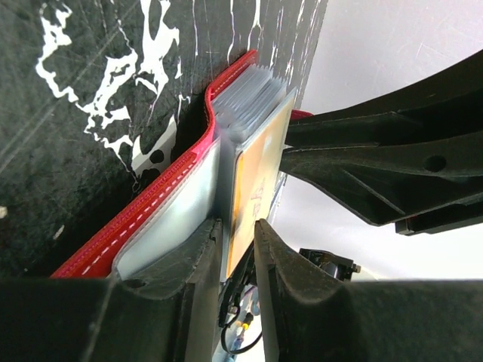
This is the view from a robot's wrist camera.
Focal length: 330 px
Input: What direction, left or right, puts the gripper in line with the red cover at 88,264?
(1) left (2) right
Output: 1
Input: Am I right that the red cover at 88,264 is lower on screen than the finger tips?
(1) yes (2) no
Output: 1
